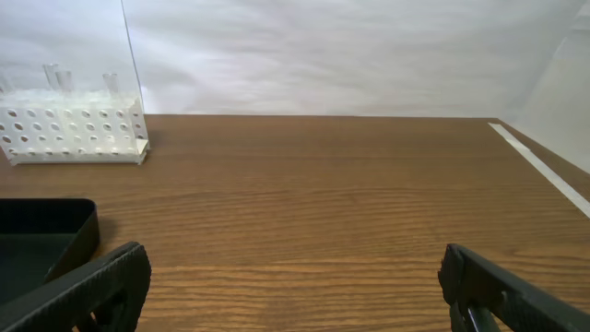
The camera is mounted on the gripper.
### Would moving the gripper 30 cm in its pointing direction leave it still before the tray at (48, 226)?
no

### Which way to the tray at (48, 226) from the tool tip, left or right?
left

